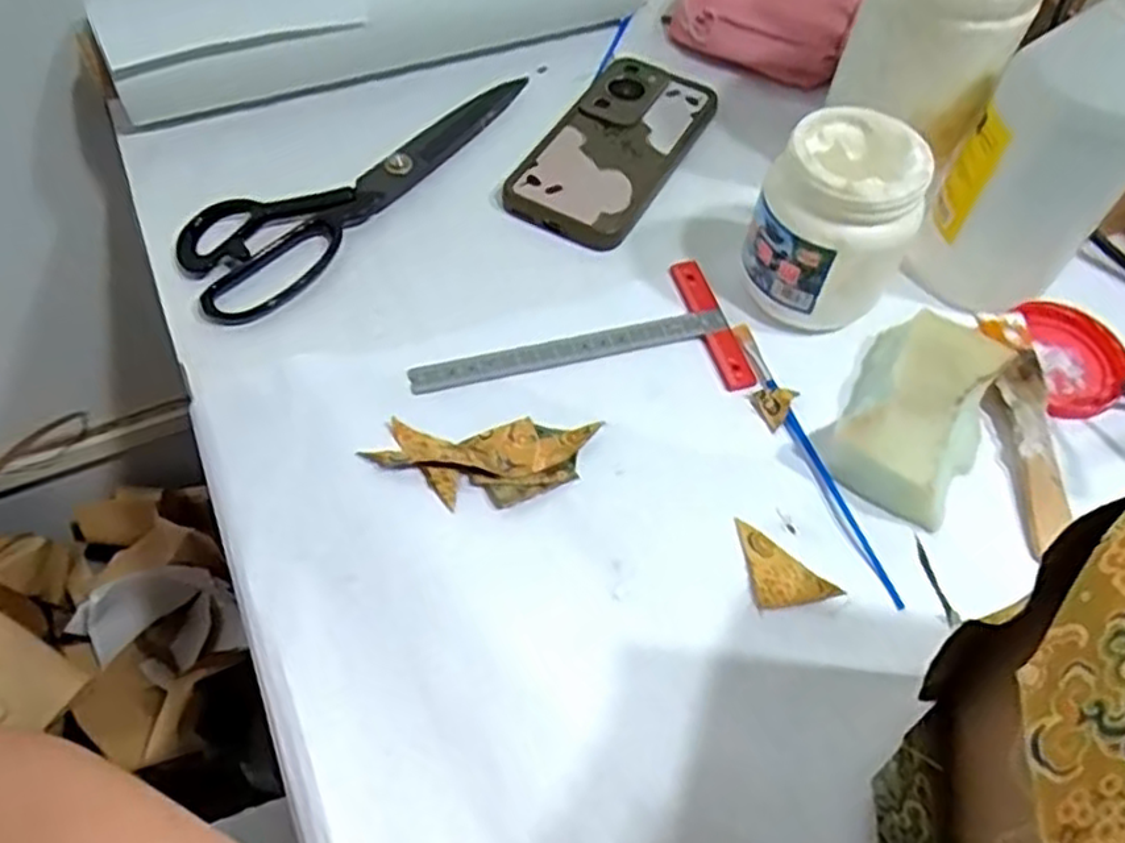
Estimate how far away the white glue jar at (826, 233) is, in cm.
42.4
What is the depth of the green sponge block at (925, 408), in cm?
40.2
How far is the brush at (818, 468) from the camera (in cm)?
40.1
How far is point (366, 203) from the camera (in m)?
0.48
